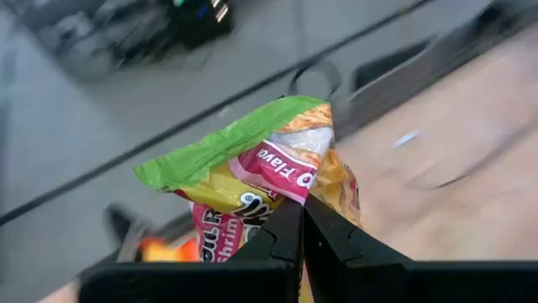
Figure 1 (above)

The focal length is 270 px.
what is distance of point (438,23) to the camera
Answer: It's roughly 188.9 cm from the lens.
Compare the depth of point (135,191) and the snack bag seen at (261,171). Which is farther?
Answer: Point (135,191), it's more distant.
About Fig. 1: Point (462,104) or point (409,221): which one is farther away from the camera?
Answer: Point (462,104), I'd say.
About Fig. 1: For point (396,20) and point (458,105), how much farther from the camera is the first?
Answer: Close to 155.0 cm.
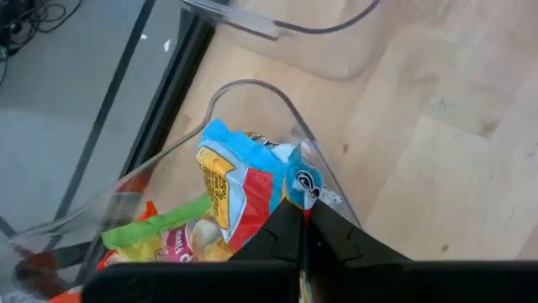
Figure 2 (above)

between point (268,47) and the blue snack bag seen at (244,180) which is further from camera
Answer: The farther one is point (268,47).
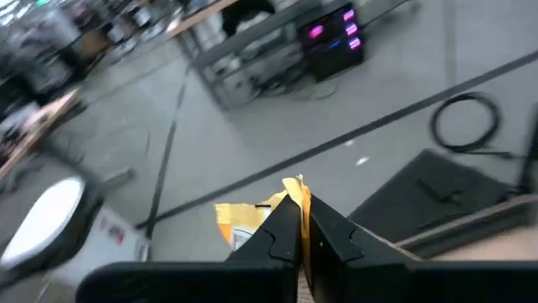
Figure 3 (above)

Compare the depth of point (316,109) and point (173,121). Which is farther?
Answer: point (173,121)
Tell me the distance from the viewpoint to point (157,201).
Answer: Roughly 209.2 cm from the viewpoint.
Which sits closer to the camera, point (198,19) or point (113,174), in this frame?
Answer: Point (198,19), it seems.
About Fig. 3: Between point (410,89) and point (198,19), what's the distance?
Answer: I get 163.8 cm.
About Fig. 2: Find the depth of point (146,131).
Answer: It's roughly 27.8 cm from the lens.
